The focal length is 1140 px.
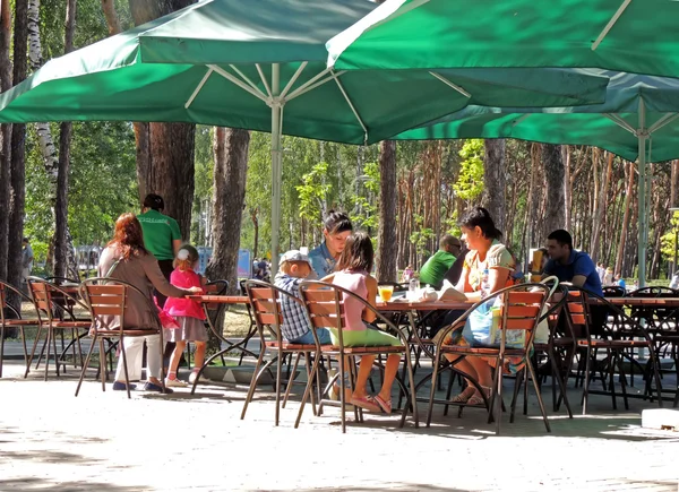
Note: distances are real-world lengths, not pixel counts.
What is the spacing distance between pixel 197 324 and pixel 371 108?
3.13m

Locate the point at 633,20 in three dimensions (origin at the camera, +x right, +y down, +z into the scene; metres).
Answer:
(1.96, -1.50, 7.63)

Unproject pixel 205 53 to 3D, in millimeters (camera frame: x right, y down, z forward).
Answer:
(-938, -1345, 7996)

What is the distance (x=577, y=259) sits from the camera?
10.2 metres

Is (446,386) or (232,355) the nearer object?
(446,386)

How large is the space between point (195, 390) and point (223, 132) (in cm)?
724

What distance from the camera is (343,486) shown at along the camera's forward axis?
5301mm

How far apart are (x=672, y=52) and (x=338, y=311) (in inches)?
114

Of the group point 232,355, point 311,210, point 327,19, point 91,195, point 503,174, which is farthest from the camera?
point 311,210

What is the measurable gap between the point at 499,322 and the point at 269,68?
171 inches

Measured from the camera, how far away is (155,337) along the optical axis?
978cm

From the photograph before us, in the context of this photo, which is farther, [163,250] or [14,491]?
[163,250]

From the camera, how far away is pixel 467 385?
28.7ft

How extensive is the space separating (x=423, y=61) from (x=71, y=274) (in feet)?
73.0

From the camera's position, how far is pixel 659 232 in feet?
174

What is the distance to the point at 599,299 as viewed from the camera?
8594mm

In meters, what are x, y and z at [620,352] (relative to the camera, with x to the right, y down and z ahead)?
(2.36, 0.89, 9.60)

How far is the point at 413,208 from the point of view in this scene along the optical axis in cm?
6612

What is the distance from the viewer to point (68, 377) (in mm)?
10969

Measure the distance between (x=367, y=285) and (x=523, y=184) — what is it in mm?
51344

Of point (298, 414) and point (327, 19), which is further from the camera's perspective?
point (327, 19)

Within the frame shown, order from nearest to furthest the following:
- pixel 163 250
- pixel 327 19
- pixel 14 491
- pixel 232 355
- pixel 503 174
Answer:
pixel 14 491, pixel 327 19, pixel 163 250, pixel 232 355, pixel 503 174

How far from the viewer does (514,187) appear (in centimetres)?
5456
